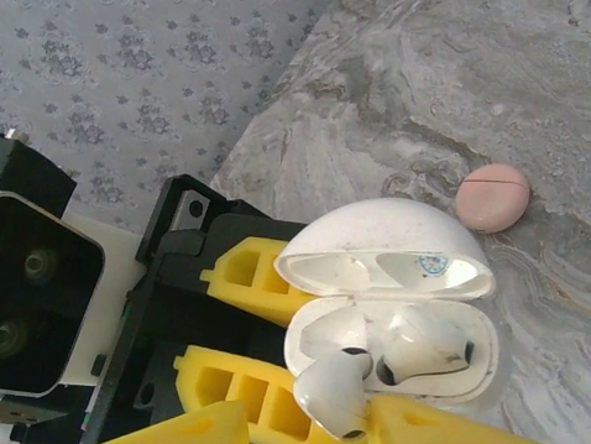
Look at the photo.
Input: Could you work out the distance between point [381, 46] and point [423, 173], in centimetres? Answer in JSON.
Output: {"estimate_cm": 19.9}
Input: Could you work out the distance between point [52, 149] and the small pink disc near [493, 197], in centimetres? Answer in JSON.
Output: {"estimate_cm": 53.9}
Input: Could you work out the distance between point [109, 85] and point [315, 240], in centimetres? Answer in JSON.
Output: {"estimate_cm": 60.0}
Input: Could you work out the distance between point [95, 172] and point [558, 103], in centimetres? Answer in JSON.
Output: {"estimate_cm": 55.3}
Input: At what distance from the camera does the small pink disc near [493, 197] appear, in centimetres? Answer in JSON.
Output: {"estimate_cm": 31.9}
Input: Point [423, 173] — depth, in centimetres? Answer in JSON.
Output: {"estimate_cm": 40.1}
